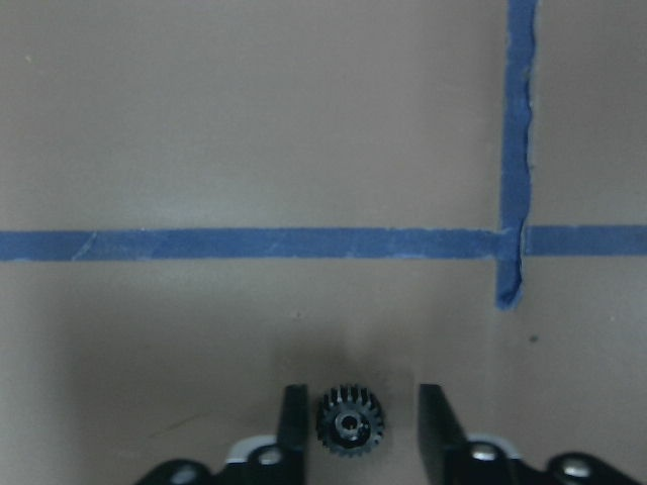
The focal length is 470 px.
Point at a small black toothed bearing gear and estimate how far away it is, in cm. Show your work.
Position in the image: (349, 414)
Endpoints: (350, 385), (350, 456)
Size in the image = 456 - 385 = 71 px
Physical size ≈ 2.2 cm
Distance = focal length * physical size / size in the image = 470 * 2.2 / 71 = 14.6 cm
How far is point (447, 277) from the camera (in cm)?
15.5
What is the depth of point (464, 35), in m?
0.145
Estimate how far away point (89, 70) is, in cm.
14.8
